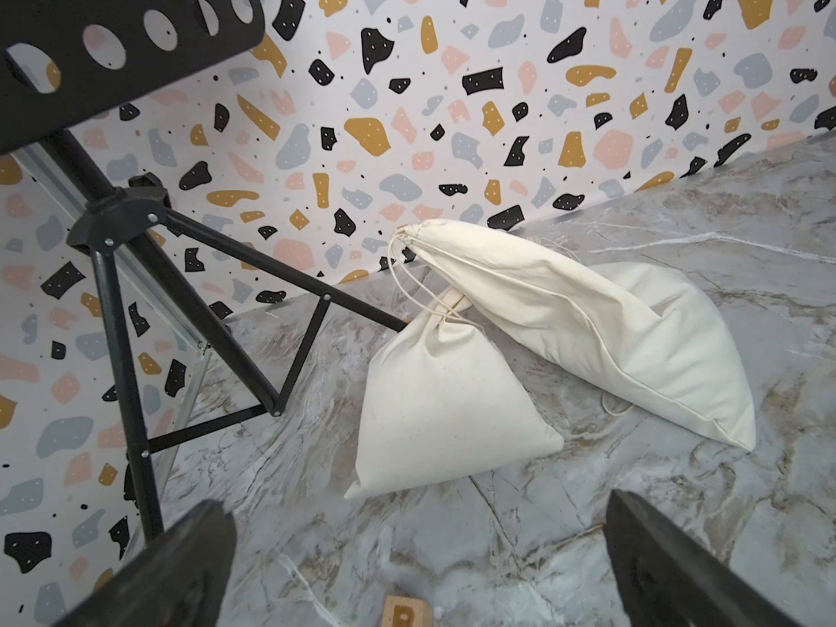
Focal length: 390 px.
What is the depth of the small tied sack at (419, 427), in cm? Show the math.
True span ≈ 15.1 cm
Opposite edges: (355, 472), (508, 366)
Span in pixels = √((508 − 355)² + (472 − 366)²) = 186 px
Depth = focal length × true span / span in pixels = 390 × 15.1 / 186 = 31.7 cm
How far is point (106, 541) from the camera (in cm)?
42.7
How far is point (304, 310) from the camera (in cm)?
58.7
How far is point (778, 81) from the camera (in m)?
0.53
